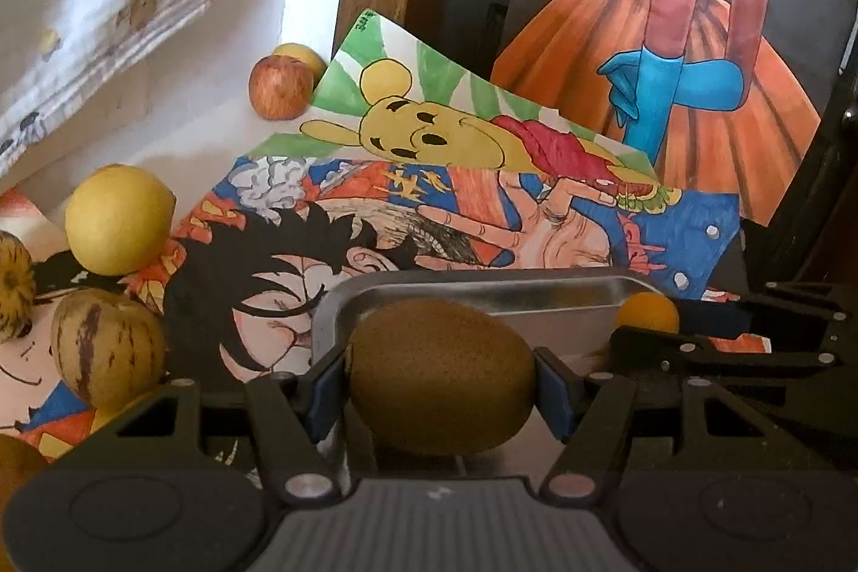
Which way, right or left, should you tell someone standing in front of the camera and facing it to turn so the orange skirt located at (750,150) is straight ahead?
Left
Which vertical edge of the picture, right or left, is nearest to the orange skirt located at (750,150)?
Right
